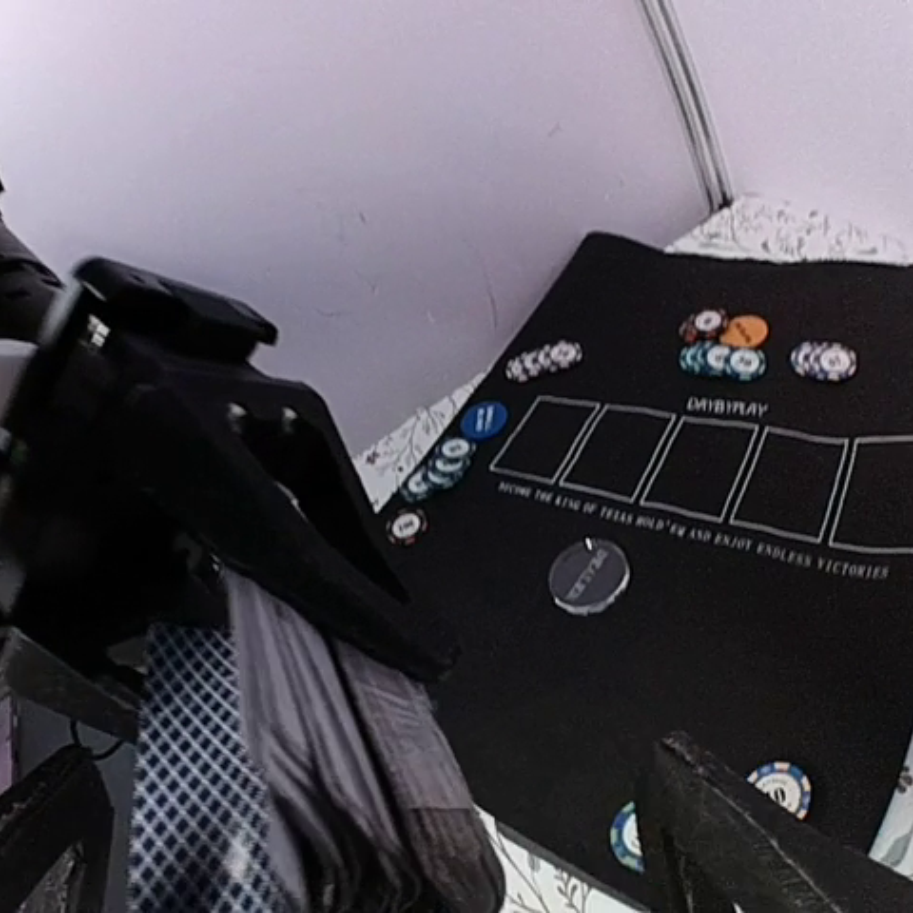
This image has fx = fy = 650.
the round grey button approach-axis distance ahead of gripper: 30 cm
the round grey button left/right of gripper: right
